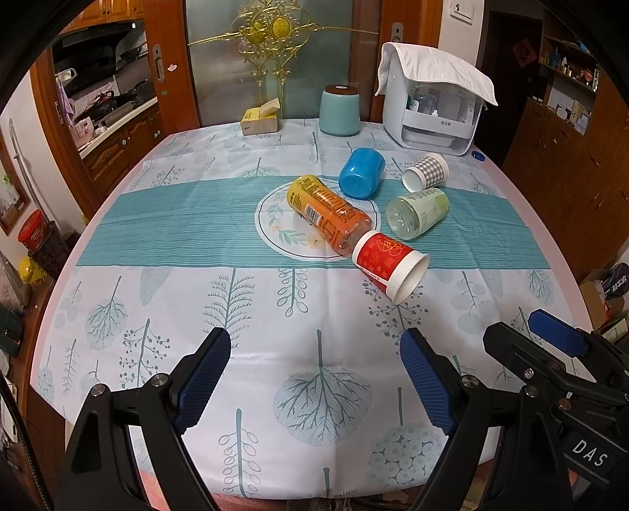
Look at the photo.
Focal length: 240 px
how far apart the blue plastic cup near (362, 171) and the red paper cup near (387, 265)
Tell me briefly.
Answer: That's roughly 19.7 centimeters.
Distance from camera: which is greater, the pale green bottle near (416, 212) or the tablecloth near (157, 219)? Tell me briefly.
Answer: The tablecloth, I'd say.
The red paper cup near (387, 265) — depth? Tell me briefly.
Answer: The depth is 25.9 centimeters.
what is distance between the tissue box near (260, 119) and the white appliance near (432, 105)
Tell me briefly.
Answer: The distance is about 46.6 centimeters.
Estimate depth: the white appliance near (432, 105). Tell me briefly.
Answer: I'd say 47.0 centimeters.
